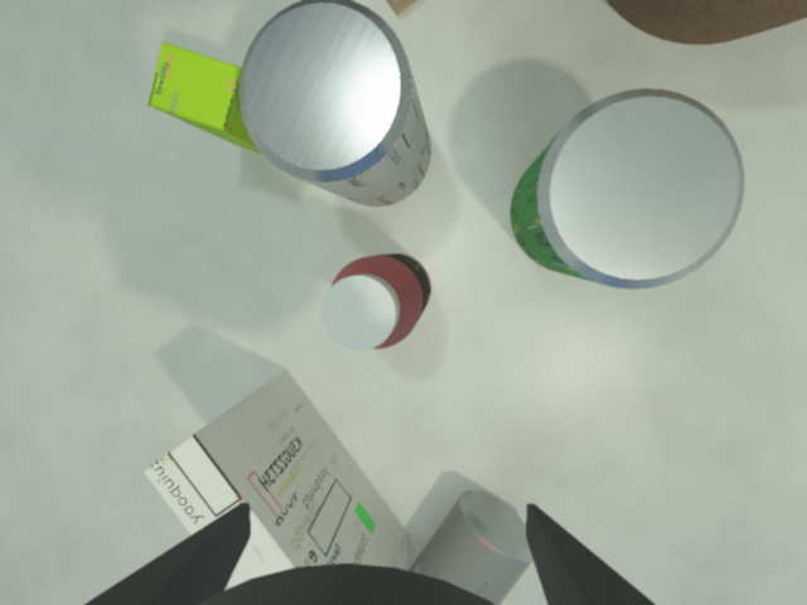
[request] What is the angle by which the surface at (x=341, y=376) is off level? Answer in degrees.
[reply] 0 deg.
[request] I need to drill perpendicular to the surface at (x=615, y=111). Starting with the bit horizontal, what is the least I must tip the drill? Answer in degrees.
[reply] 89 deg.
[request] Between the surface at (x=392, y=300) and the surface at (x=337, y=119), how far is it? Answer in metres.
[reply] 0.07 m.
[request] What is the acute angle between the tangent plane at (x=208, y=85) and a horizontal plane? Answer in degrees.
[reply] 0 deg.
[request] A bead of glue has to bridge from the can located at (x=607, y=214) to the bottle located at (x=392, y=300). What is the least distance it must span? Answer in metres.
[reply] 0.06 m.
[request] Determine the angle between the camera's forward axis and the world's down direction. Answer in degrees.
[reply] 10 deg.
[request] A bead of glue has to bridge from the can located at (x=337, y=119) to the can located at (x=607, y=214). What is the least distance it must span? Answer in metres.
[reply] 0.05 m.
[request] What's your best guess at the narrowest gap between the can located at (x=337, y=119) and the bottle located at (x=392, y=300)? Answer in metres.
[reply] 0.03 m.
